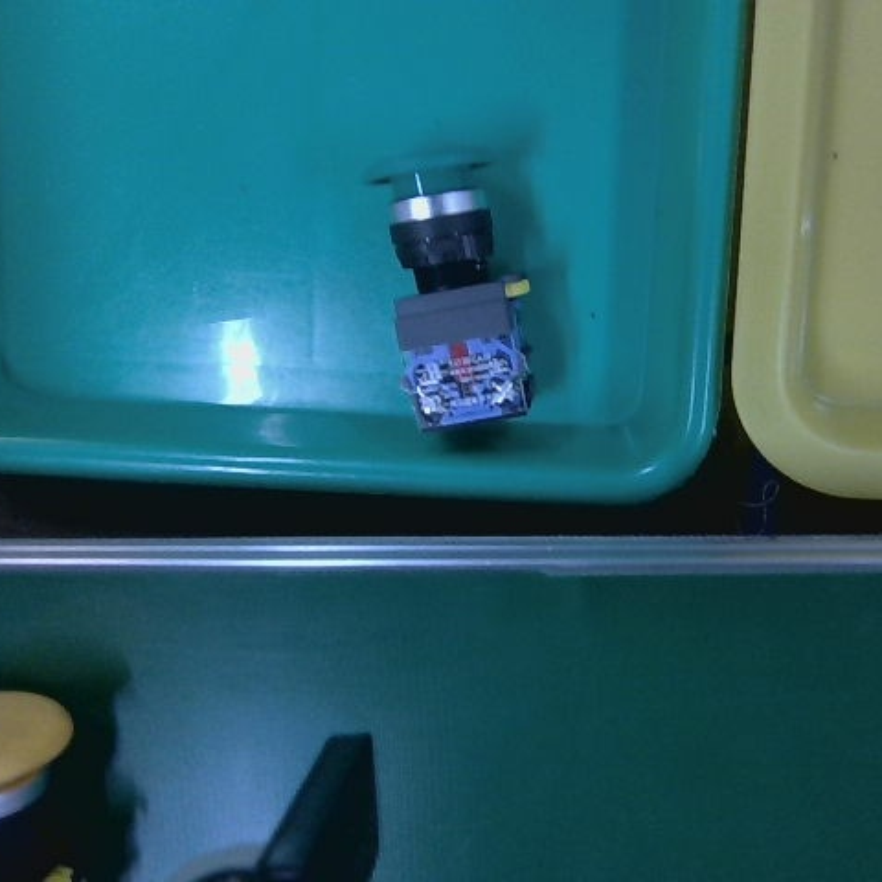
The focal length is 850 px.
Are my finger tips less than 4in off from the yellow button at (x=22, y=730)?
No
